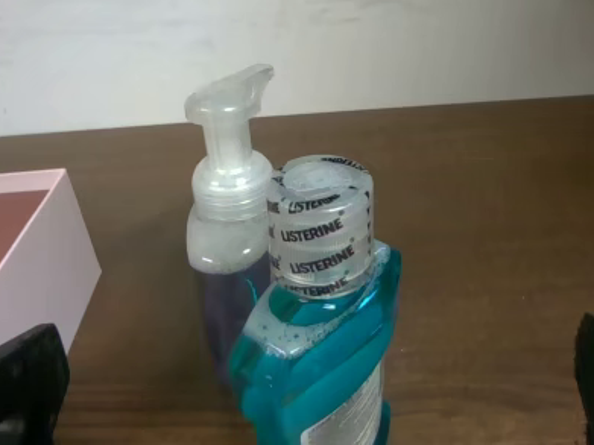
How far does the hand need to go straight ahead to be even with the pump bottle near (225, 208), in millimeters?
around 137 millimeters

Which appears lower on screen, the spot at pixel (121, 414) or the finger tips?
the spot at pixel (121, 414)

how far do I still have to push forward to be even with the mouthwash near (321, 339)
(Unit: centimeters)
around 3.9 centimeters

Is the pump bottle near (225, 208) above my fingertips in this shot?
yes

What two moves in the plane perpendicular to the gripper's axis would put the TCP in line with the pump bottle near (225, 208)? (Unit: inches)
left by 1.5 inches, down by 1.8 inches

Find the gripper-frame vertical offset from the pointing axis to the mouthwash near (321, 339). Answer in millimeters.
down by 34 millimeters

